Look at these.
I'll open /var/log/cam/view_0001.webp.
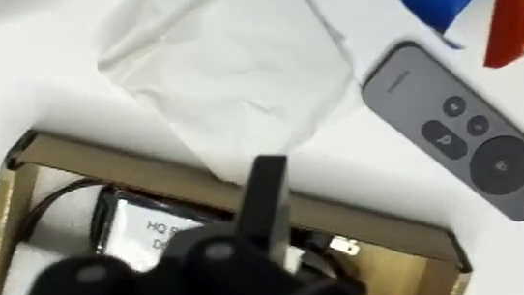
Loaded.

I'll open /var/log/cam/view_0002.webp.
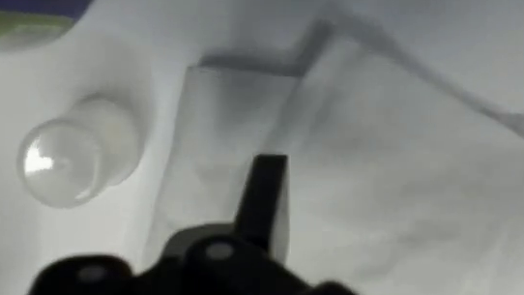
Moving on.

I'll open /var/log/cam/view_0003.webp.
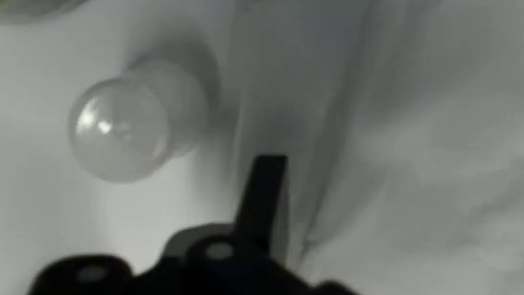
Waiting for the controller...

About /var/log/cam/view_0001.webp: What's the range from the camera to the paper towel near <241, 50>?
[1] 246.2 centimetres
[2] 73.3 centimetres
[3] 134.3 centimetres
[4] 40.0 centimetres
4
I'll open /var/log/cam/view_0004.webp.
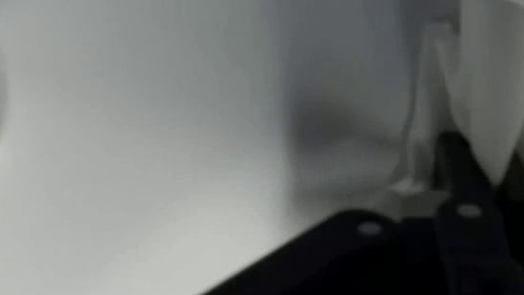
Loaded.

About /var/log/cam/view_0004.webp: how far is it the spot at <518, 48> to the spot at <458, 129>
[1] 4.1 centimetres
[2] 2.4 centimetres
2
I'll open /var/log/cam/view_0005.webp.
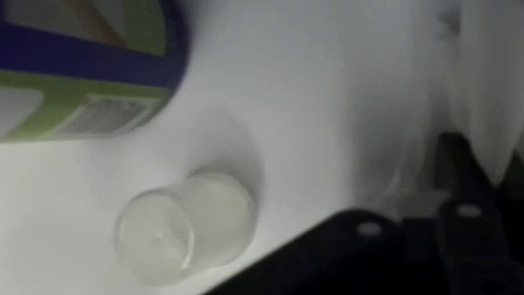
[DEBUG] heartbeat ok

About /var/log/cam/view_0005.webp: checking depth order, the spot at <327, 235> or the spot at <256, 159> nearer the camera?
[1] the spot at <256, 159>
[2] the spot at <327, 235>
2
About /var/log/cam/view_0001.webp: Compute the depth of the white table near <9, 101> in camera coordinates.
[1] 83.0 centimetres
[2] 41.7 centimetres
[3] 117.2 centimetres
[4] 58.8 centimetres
2
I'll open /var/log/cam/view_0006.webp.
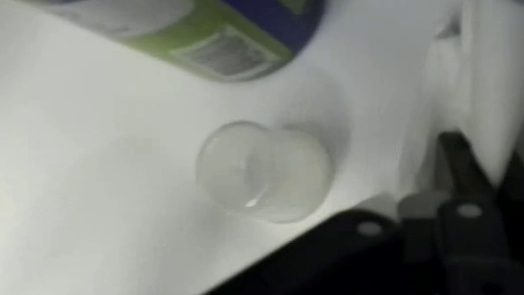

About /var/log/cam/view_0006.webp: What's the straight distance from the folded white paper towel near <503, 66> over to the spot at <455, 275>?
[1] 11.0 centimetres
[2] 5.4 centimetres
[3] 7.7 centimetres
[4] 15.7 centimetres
3
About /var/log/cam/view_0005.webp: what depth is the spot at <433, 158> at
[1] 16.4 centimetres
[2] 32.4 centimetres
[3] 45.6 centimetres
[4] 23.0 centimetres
1
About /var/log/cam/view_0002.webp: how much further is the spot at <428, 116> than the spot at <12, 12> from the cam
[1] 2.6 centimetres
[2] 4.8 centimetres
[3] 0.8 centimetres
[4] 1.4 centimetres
2
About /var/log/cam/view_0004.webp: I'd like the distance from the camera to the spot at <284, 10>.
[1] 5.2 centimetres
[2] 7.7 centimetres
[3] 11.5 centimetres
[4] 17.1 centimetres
4
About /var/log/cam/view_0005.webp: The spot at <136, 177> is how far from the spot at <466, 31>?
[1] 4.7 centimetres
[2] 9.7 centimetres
2
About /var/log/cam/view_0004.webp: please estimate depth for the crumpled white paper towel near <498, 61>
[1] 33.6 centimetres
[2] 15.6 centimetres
2
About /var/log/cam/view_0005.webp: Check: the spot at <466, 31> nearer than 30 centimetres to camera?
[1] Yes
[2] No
1
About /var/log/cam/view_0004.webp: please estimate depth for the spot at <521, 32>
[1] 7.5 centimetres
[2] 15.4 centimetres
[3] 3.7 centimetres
2
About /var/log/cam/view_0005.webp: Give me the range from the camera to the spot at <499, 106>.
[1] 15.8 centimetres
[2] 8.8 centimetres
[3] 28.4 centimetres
1
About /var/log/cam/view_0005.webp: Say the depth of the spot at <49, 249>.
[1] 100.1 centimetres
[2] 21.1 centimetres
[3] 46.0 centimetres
2
